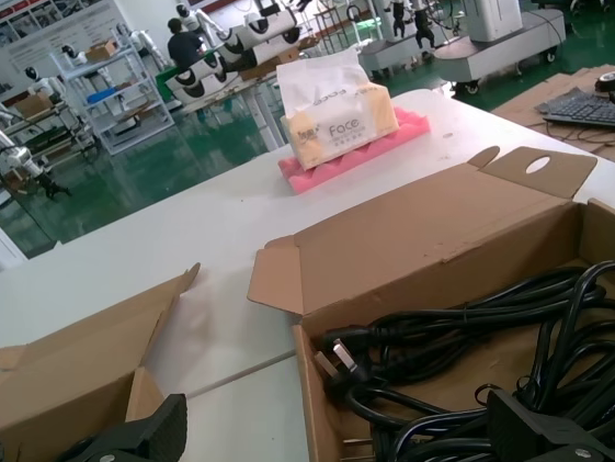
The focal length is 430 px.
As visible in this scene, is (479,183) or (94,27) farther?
(94,27)

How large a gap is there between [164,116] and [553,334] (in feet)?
18.81

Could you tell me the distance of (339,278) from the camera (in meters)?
0.38

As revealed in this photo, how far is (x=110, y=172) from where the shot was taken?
4.79 m

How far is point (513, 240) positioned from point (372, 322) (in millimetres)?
127

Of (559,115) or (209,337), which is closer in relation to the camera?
(209,337)

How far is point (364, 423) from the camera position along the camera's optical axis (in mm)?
295

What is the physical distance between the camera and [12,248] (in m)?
2.24

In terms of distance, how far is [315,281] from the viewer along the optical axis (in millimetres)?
390

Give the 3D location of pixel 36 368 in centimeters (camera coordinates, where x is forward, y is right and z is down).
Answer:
(50.6, -31.3, 15.9)

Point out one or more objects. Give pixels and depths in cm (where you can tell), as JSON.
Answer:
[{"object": "cables", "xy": [447, 323]}, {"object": "box wall", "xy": [320, 419], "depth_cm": 25.9}]

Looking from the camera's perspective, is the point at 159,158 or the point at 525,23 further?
the point at 159,158

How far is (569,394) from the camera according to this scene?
0.795 feet

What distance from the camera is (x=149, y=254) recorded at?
2.266 feet

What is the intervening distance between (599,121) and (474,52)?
1115 mm

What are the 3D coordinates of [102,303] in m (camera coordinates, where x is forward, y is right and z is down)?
(0.611, -0.287, 0.101)

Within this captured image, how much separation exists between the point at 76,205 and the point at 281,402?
4399mm

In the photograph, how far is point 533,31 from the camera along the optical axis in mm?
1992
